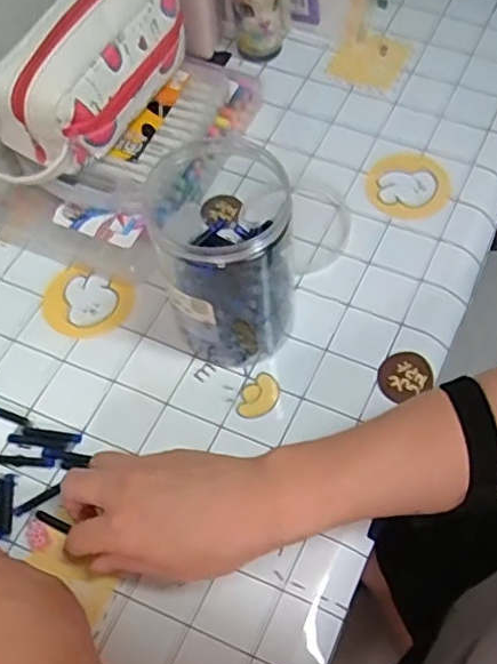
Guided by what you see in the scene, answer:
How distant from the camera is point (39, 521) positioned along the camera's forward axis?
1.647ft

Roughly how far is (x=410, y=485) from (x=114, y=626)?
0.760 ft

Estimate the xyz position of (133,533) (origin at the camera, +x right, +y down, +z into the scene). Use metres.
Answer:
(-0.071, 0.126, 0.411)

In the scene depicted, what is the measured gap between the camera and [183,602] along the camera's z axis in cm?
46.0

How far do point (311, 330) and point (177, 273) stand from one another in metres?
0.142

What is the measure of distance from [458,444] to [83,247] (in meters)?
0.375

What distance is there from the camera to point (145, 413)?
0.548 m

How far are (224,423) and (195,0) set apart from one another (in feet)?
1.439

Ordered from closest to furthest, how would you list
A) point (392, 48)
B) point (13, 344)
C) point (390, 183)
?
1. point (13, 344)
2. point (390, 183)
3. point (392, 48)

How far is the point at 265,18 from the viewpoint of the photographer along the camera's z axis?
73.2 cm

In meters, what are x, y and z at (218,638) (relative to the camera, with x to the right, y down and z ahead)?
(-0.020, 0.214, 0.448)

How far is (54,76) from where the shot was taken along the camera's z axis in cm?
56.7

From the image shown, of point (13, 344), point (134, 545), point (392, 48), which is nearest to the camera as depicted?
point (134, 545)

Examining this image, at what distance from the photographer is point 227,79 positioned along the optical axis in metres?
0.698

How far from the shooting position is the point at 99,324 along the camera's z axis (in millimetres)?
599

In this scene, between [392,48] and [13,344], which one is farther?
[392,48]

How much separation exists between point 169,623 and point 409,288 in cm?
34.3

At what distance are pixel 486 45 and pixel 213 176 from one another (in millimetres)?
354

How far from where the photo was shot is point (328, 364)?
0.565 m

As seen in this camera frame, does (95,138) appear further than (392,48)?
No

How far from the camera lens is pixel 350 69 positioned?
757mm

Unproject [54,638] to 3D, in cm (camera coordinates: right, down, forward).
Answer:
(-11.1, 17.8, 37.8)

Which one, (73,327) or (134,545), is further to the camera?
(73,327)
